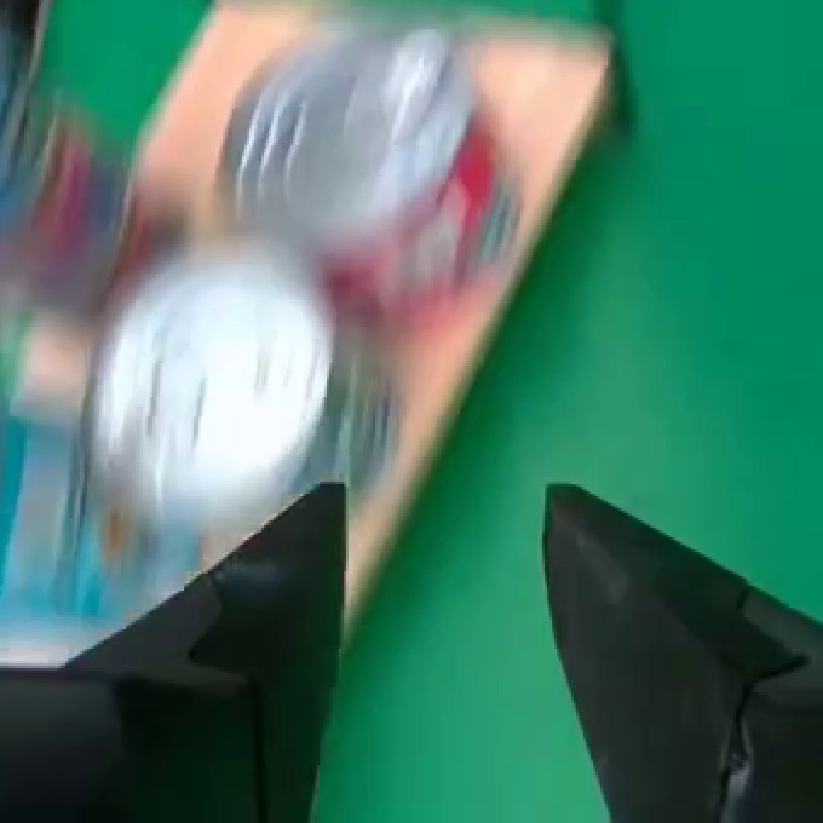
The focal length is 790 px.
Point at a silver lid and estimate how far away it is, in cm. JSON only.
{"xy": [209, 386], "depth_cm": 23.3}
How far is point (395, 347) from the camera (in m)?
0.277
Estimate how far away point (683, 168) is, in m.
0.305
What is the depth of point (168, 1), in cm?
45.9
